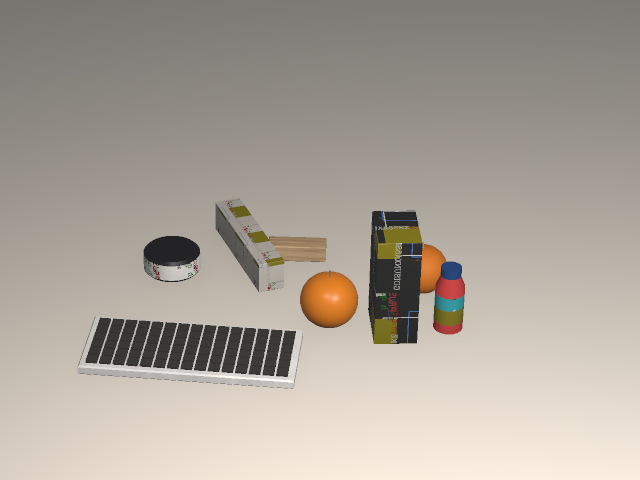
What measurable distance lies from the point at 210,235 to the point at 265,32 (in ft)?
2.461

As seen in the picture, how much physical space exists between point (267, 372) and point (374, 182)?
0.597 metres

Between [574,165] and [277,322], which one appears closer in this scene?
[277,322]

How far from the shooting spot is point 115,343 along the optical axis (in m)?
2.833

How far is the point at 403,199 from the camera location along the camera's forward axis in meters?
3.238

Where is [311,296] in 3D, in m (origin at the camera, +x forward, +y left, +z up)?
(2.871, 0.012, -0.080)

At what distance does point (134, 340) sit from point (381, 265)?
36.4cm

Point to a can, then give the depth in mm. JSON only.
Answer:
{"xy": [171, 258], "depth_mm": 2999}

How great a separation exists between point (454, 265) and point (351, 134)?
610 millimetres

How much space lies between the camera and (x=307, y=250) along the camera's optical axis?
10.024 feet

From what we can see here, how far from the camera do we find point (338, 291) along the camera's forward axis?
2867 mm

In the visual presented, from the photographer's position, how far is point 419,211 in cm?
320.6

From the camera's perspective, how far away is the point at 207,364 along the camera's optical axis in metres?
2.799

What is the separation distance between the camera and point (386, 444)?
2.672m

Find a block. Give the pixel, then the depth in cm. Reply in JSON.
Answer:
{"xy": [300, 248], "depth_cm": 305.4}

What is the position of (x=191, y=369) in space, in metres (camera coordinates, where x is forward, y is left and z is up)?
(2.785, 0.177, -0.179)

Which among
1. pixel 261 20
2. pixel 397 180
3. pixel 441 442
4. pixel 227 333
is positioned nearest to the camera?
pixel 441 442

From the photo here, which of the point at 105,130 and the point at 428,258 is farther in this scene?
the point at 105,130

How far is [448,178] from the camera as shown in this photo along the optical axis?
330.1 cm
